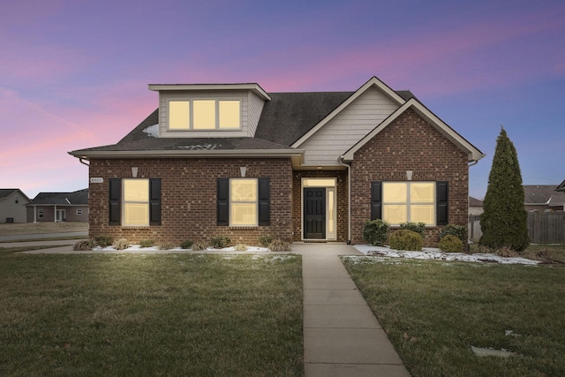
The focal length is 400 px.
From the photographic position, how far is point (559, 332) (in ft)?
17.6

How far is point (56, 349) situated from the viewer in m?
4.59

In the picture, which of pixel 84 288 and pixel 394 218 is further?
pixel 394 218

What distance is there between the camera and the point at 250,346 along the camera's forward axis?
15.2ft

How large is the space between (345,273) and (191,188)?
7436 mm

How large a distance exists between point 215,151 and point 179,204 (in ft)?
8.08

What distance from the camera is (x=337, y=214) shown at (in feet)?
56.6

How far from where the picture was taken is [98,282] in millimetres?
8359

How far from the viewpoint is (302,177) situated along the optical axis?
1714 centimetres

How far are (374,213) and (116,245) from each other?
9483mm

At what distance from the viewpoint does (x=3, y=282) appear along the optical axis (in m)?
8.51

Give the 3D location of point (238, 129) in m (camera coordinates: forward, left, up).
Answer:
(16.59, 1.82, 2.46)

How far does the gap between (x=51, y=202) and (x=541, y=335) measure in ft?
219

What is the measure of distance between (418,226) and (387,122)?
406 cm

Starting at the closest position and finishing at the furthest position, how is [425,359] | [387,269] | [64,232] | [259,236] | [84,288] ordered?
[425,359], [84,288], [387,269], [259,236], [64,232]

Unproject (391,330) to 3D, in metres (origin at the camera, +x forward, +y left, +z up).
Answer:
(5.25, -1.44, -1.87)

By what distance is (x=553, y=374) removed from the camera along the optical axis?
4055 mm

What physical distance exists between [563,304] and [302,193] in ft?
36.5

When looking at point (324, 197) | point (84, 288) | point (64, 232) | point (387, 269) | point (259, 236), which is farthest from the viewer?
point (64, 232)

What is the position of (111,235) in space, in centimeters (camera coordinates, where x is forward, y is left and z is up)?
(1491, 639, -175)

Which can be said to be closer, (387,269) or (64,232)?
(387,269)

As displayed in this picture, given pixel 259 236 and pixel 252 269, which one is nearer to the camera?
pixel 252 269

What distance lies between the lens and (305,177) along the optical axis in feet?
56.3
